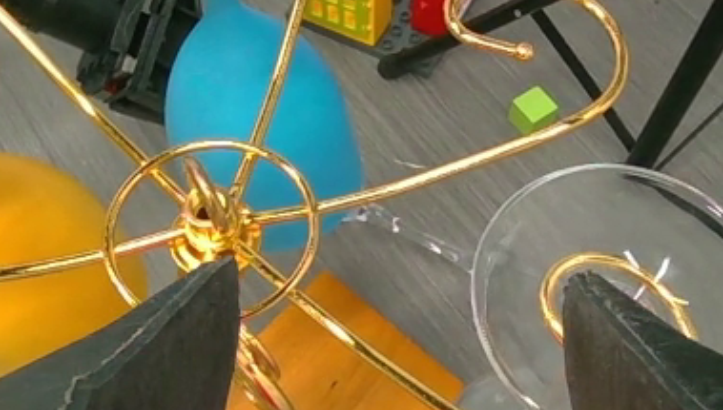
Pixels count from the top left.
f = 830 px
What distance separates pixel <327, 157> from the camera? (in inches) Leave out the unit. 14.1
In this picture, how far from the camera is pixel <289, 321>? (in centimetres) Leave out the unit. 52.9
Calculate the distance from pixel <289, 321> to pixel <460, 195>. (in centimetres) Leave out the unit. 15.7
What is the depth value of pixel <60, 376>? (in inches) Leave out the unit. 3.7
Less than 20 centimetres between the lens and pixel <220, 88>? No
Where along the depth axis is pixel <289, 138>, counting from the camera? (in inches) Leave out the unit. 13.3
